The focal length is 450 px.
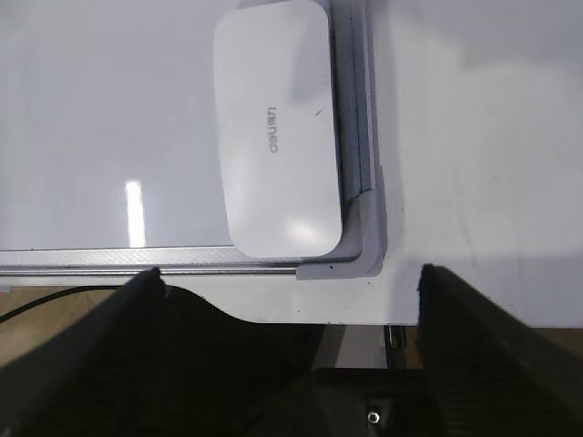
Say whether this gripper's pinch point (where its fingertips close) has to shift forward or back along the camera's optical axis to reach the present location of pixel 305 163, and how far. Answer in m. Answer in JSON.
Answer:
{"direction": "forward", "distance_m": 0.102}

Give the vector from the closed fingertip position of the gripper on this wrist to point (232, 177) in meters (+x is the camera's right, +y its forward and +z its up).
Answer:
(-0.031, 0.112, 0.038)

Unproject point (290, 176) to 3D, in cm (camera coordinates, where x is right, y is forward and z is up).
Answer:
(-0.2, 22.6, 1.3)

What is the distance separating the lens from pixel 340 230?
0.227m

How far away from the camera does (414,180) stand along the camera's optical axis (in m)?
0.255

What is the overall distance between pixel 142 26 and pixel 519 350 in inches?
10.83

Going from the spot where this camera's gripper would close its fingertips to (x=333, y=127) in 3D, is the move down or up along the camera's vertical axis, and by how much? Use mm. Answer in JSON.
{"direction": "up", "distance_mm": 62}

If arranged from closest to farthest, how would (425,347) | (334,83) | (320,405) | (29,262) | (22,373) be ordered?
1. (22,373)
2. (425,347)
3. (334,83)
4. (320,405)
5. (29,262)

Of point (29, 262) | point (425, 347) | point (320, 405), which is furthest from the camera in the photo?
point (29, 262)

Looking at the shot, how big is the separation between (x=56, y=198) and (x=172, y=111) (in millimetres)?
99

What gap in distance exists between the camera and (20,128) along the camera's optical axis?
0.304 meters

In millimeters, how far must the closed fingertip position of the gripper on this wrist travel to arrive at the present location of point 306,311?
161

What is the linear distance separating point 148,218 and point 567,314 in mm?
246

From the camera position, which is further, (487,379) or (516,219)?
(516,219)

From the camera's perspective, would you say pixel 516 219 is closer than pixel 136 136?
Yes

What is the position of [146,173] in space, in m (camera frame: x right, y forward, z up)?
(-0.092, 0.281, 0.018)

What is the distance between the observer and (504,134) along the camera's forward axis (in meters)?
0.243

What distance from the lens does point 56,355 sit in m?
0.077

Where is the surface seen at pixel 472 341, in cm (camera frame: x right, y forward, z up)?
(3.5, 8.9, -2.8)

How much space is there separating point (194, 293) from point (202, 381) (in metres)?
0.057

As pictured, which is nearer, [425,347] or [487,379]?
[487,379]

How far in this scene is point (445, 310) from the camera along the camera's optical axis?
3.95 inches

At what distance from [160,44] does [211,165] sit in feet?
0.268

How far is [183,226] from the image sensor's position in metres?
0.275

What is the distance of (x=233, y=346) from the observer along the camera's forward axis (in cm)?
28.6

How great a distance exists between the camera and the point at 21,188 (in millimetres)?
304

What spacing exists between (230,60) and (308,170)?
71 millimetres
